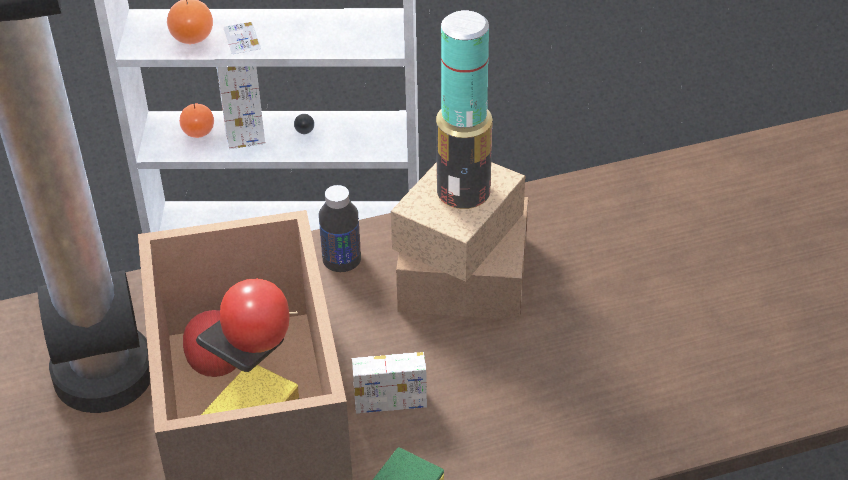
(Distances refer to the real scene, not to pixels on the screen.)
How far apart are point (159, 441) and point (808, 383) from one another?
778 mm

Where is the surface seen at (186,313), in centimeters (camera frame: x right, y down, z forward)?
(-29.4, 9.1, 180.2)

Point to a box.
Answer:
(389, 382)

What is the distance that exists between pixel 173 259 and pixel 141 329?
0.146 m

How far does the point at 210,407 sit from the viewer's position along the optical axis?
1701 millimetres

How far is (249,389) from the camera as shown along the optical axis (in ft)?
5.641

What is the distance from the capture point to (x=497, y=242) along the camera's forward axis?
182.1 cm

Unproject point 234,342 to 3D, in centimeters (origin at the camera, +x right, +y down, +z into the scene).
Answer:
(-21.1, 11.4, 162.7)

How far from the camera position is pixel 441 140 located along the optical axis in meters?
1.710

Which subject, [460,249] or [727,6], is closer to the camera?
[460,249]

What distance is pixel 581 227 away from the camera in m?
1.957

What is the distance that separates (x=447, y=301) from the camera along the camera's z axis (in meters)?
1.827

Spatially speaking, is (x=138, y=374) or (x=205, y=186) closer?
(x=138, y=374)

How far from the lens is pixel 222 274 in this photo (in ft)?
5.800

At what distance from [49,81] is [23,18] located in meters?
0.091

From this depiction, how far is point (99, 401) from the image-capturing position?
5.645 feet

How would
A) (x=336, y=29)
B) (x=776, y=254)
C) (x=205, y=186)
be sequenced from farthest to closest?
1. (x=205, y=186)
2. (x=336, y=29)
3. (x=776, y=254)

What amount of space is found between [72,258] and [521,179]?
564 mm
